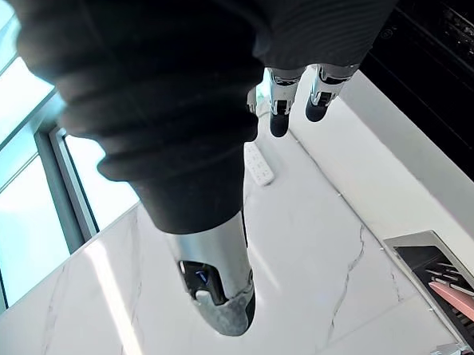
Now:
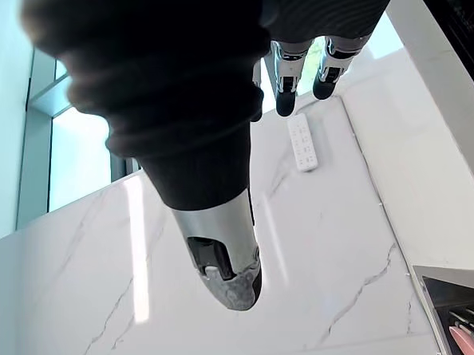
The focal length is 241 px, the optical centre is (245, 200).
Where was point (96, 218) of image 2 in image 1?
[66, 296]
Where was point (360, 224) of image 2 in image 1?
[327, 217]
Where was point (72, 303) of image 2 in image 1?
out of view
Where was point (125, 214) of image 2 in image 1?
[97, 281]
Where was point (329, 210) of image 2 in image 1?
[297, 213]
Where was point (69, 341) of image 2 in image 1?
out of view
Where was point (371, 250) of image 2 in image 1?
[344, 237]
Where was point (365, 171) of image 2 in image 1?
[316, 169]
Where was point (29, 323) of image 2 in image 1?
out of view
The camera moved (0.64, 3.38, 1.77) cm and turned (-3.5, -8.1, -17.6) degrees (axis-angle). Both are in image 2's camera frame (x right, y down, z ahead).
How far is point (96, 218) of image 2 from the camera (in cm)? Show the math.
Match in image 1: (66, 296)
Lens distortion: small
With the camera's turn undone = (66, 296) rotated by (3.5, 8.1, 17.6) degrees = (100, 225)
Shift in y = 225 - 218 = 7 px, too small to triangulate
Estimated depth: about 122.4 cm
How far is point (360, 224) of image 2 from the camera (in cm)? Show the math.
Match in image 1: (327, 217)
Lens distortion: small
With the camera's turn undone = (327, 217) rotated by (3.5, 8.1, 17.6) degrees = (359, 234)
Shift in y = 234 - 224 = 10 px
Pixels from centre = 234 - 200 = 34 px
Depth = (focal length * move down - pixels from centre * move ahead) / shift = (241 * 3.38 - 34 * 1.77) / 10 = (814.58 - 60.18) / 10 = 754.4 / 10 = 75.4 cm
